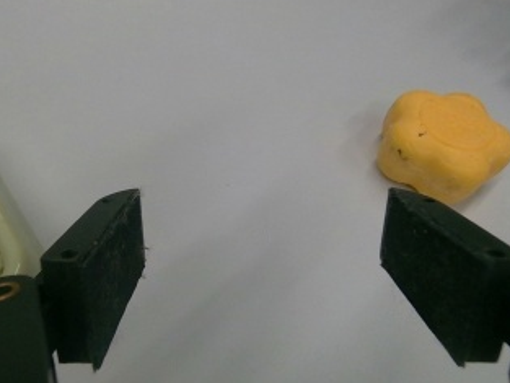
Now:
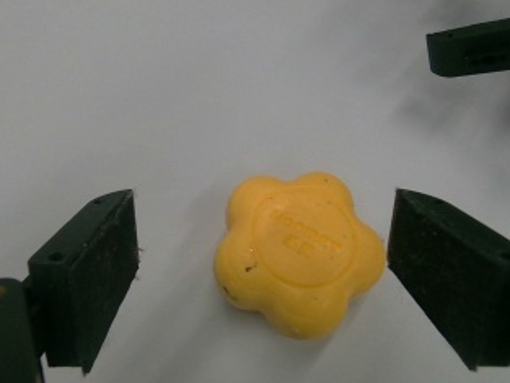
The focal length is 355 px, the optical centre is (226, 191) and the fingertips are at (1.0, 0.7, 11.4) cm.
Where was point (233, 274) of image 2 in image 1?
[409, 139]
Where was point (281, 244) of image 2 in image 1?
[442, 124]
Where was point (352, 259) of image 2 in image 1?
[493, 139]
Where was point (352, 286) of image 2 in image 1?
[493, 155]
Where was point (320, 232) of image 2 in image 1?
[469, 121]
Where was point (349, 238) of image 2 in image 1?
[490, 128]
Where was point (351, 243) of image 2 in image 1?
[491, 130]
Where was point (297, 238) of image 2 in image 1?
[453, 122]
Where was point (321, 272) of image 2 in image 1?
[473, 142]
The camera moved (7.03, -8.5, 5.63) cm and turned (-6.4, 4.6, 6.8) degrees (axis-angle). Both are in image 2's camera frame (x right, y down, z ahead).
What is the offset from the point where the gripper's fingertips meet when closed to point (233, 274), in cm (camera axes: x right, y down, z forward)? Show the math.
Match in image 1: (409, 139)
Lens distortion: small
Without the rotation = (409, 139) rotated by (6.4, -4.6, -6.8) degrees = (369, 81)
Parallax in y = 81 - 274 = -193 px
Pixels from centre = 81 - 191 = -110 px
Depth = (focal length * move down - pixels from centre * move ahead) / parallax = (355 * (-8.5) - (-110) * 5.63) / (-193) = (-3017.5 - (-619.3)) / (-193) = -2398.2 / (-193) = 12.4 cm
Right of the camera = (x - centre x) * depth / focal length = (233 - 226) * 12.4 / 355 = 0.2 cm
Down from the camera = (y - centre y) * depth / focal length = (274 - 191) * 12.4 / 355 = 2.9 cm
From the fingertips = (right, down, depth) - fingertips = (0.2, 2.9, 12.4) - (1.0, 0.7, 11.4) = (-0.8, 2.2, 1.0) cm
Between the fingers? no
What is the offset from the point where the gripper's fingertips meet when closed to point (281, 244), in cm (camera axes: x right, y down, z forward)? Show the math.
Match in image 1: (442, 124)
Lens distortion: small
Without the rotation = (442, 124) rotated by (6.4, -4.6, -6.8) degrees = (399, 62)
Parallax in y = 62 - 244 = -182 px
Pixels from centre = 62 - 191 = -129 px
Depth = (focal length * move down - pixels from centre * move ahead) / parallax = (355 * (-8.5) - (-129) * 5.63) / (-182) = (-3017.5 - (-726.27)) / (-182) = -2291.23 / (-182) = 12.6 cm
Right of the camera = (x - centre x) * depth / focal length = (281 - 226) * 12.6 / 355 = 2.0 cm
Down from the camera = (y - centre y) * depth / focal length = (244 - 191) * 12.6 / 355 = 1.9 cm
From the fingertips = (right, down, depth) - fingertips = (2.0, 1.9, 12.6) - (1.0, 0.7, 11.4) = (1.0, 1.2, 1.2) cm
Between the fingers? maybe
